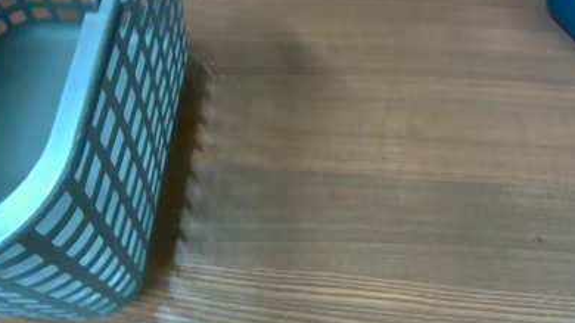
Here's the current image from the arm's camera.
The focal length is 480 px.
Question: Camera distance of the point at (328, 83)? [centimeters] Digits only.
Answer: 60.7

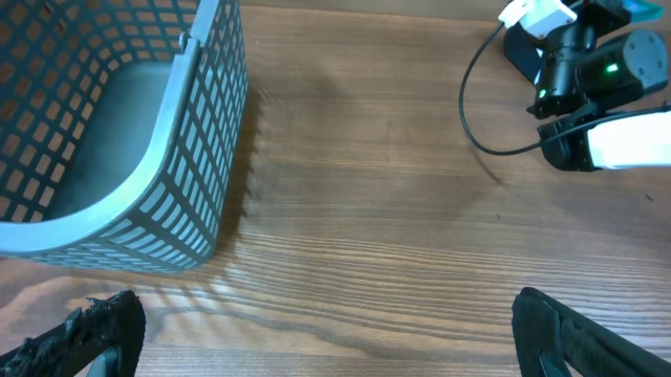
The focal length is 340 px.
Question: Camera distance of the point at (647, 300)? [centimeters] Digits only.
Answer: 46.2

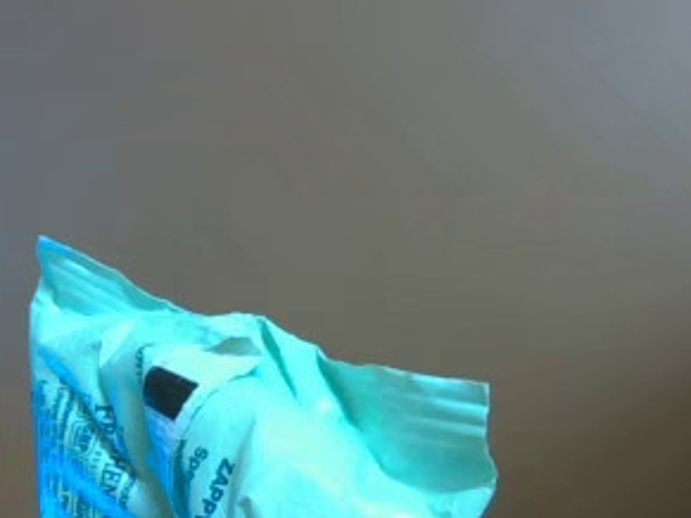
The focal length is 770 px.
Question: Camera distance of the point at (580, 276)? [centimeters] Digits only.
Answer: 39.3

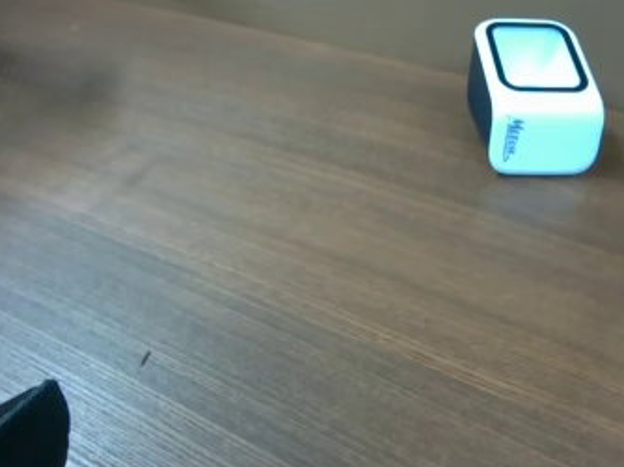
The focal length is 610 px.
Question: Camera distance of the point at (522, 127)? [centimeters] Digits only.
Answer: 44.3

